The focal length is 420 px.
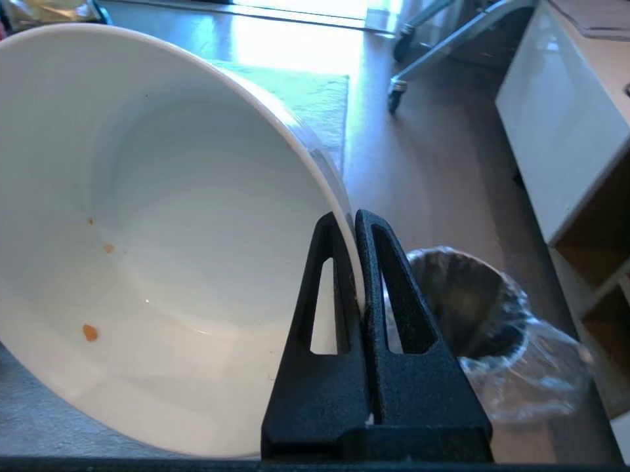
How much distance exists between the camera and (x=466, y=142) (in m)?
1.349

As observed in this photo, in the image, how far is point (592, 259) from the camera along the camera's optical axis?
91.1 centimetres

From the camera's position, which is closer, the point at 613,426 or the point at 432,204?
the point at 613,426

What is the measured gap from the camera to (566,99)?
92.3cm

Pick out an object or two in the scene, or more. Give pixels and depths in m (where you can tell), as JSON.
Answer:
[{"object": "bowl", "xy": [126, 223]}, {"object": "bin", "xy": [474, 309], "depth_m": 0.664}]

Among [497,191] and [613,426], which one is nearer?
[613,426]

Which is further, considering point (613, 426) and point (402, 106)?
point (402, 106)

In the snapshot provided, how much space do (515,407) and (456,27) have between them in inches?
59.57

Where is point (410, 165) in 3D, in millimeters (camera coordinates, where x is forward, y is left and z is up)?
(1261, -285, 210)

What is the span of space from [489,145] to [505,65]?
52.6 centimetres

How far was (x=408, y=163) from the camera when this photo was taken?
126.4cm

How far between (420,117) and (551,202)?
23.40 inches

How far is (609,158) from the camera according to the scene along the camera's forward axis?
2.508 feet

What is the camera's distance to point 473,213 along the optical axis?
1.148 m

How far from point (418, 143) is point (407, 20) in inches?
21.99

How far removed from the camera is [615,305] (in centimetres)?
78.2

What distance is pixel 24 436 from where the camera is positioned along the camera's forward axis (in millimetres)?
704

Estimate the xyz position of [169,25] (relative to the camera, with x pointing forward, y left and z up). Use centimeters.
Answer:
(173.4, 59.8, 86.6)
